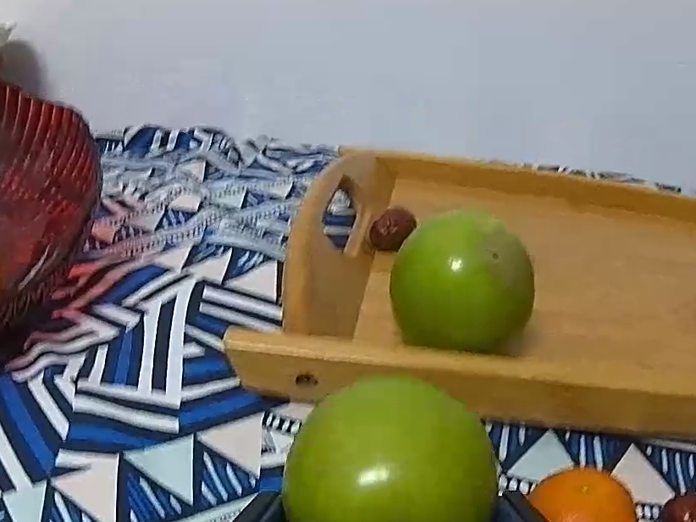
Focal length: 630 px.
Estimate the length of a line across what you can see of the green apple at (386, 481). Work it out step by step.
Physical size ≈ 4.5 cm
Endpoints: (284, 469), (495, 495)
Size in the image = √((495 − 284)² + (495 − 469)²) = 213 px
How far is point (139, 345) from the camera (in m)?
0.269
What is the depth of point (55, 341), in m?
0.270
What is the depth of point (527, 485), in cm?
21.1
